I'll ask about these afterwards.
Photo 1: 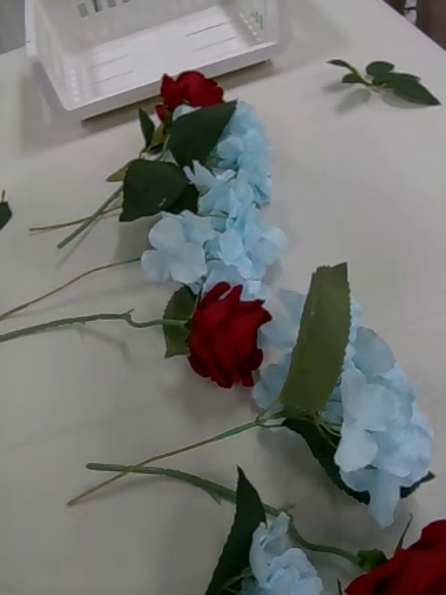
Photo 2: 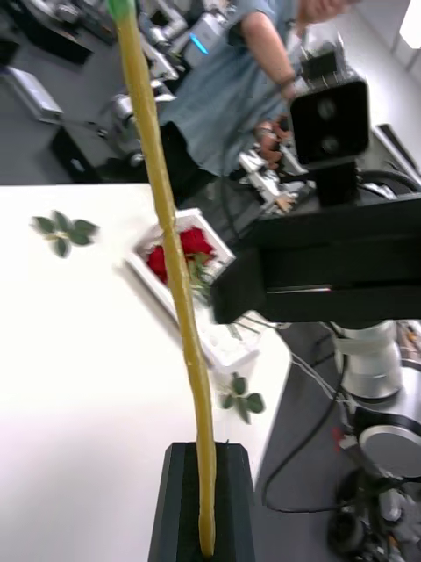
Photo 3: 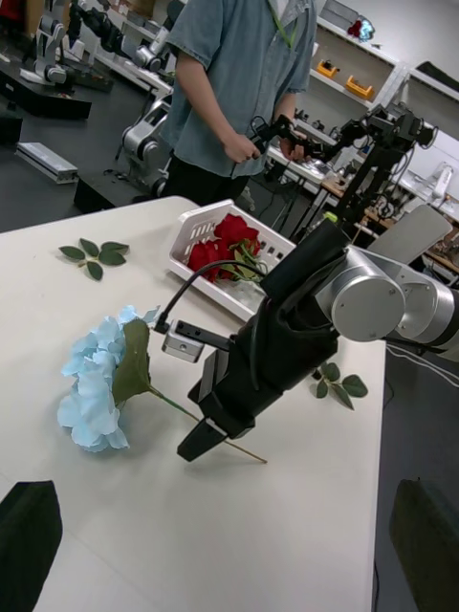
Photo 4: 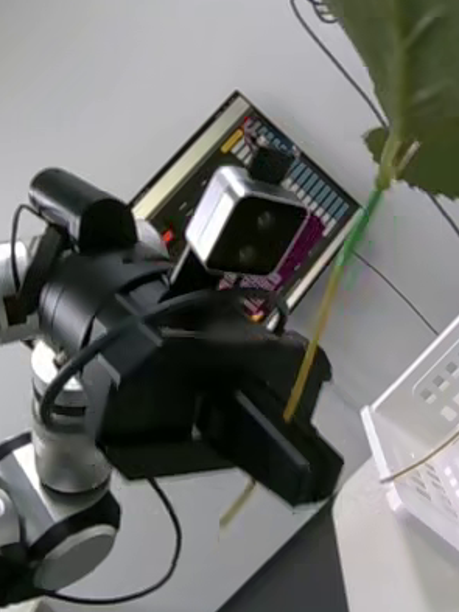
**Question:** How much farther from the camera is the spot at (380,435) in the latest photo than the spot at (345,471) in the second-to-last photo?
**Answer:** 20.8 centimeters

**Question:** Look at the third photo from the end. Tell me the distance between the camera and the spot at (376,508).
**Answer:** 199.5 centimeters

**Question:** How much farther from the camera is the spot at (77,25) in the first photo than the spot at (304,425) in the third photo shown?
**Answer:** 35.0 centimeters

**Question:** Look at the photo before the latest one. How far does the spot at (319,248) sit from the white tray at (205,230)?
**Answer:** 52.3 centimeters

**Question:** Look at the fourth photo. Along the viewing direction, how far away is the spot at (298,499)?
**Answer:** 22.8 centimeters

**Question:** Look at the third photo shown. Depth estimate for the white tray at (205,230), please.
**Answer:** 84.1 centimeters

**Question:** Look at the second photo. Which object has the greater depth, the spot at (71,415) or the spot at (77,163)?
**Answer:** the spot at (77,163)

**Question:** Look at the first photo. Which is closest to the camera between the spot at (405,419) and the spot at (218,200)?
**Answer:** the spot at (405,419)

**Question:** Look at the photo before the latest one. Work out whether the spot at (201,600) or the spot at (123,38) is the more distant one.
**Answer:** the spot at (123,38)

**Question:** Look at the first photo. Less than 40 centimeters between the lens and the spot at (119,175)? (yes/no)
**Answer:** no

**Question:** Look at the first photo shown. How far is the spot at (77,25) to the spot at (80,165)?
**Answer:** 34.7 centimeters

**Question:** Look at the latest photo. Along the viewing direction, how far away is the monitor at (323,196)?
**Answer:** 218.0 centimeters

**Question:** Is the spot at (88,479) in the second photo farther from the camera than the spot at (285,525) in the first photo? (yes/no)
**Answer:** yes

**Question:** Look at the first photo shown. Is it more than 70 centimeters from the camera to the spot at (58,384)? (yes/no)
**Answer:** no

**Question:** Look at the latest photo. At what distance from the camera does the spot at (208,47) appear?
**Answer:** 215.6 centimeters

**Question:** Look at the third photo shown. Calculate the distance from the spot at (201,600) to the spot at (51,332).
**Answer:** 36.4 centimeters

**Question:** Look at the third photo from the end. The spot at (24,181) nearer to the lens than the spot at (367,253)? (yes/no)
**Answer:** no

